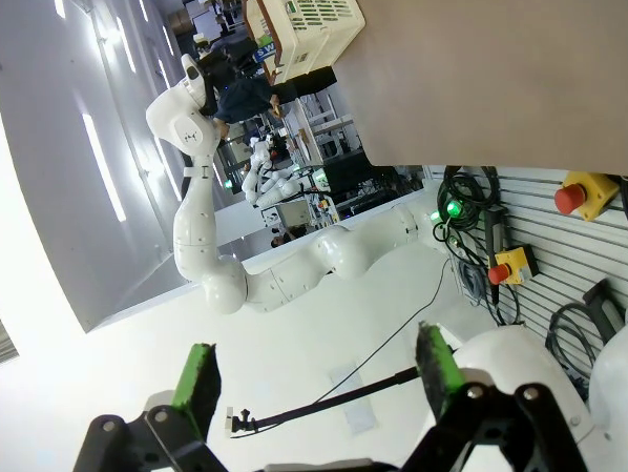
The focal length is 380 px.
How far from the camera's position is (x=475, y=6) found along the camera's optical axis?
39.9 centimetres

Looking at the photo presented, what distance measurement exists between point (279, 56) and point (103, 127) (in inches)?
136.47

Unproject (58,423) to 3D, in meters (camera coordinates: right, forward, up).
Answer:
(-1.994, 2.186, -1.441)

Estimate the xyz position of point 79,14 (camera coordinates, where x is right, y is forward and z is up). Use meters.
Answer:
(-2.728, 3.213, 2.562)

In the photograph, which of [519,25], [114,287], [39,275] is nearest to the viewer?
[519,25]

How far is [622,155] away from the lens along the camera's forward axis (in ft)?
0.931

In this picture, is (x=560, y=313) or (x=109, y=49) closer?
(x=560, y=313)

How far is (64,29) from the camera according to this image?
111.35 inches

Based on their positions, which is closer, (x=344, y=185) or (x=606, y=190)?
(x=606, y=190)

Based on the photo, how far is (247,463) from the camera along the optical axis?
221.3 cm

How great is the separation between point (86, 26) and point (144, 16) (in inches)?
104.48

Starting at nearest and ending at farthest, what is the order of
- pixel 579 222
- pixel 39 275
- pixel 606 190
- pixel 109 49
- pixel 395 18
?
pixel 606 190
pixel 579 222
pixel 395 18
pixel 39 275
pixel 109 49

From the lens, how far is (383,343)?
211.5 cm

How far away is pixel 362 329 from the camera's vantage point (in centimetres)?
208.3

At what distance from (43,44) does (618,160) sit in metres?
3.796

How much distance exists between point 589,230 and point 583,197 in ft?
0.461

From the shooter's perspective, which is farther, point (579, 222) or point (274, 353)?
point (274, 353)

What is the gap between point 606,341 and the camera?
1.607 feet

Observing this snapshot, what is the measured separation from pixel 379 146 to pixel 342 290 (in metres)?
1.143

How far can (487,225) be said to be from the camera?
80.9 cm

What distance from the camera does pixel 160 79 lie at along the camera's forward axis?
5976 mm

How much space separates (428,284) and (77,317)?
7.224 ft

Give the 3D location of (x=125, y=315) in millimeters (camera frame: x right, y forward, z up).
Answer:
(-1161, 2089, -488)
